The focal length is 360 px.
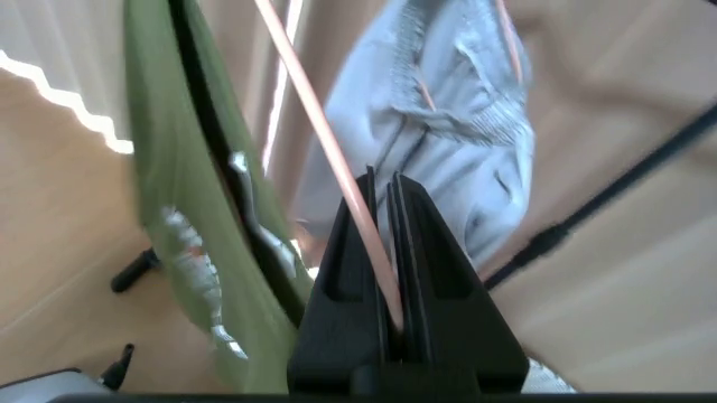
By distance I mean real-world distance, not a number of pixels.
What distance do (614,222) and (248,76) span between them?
820 millimetres

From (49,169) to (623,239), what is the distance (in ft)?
5.062

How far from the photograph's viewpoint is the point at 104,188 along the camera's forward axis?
3.685 feet

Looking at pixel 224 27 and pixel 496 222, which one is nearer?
pixel 496 222

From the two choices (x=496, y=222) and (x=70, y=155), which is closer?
(x=496, y=222)

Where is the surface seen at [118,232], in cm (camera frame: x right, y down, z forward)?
(-70.7, 9.0, 106.7)

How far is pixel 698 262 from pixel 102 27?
1.394 m

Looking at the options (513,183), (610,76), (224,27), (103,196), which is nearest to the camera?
(513,183)

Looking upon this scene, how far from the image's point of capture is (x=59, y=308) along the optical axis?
0.922 metres

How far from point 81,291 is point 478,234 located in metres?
1.072

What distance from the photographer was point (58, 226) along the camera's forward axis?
3.367 feet

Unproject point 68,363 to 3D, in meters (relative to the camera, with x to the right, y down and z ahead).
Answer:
(-0.698, 0.393, 0.868)

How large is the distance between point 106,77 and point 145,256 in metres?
0.517

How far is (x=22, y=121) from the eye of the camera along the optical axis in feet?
3.782

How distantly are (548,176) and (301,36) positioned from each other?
52.6cm

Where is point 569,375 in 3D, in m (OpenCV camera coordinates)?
(0.555, 0.451, 0.929)

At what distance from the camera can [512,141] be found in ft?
1.034

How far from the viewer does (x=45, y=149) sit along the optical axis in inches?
44.47

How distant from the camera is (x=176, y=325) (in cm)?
98.5

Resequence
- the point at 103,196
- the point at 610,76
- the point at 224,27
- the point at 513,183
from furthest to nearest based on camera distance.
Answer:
the point at 103,196
the point at 224,27
the point at 610,76
the point at 513,183

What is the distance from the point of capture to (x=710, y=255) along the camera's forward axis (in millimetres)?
667

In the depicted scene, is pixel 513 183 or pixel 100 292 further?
pixel 100 292

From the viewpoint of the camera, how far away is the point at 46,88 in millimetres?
1190
